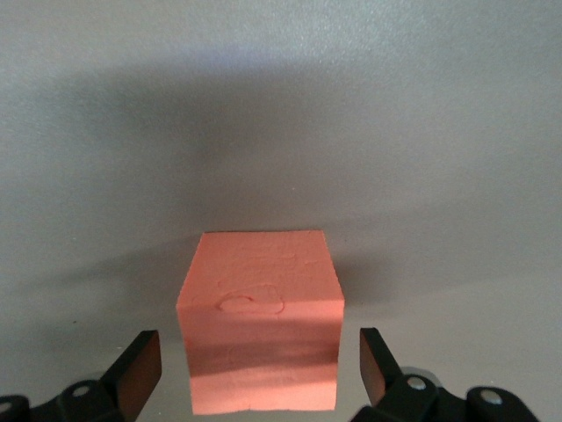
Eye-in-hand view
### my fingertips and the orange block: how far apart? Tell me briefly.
The orange block is located 4.7 cm from the end effector's fingertips.

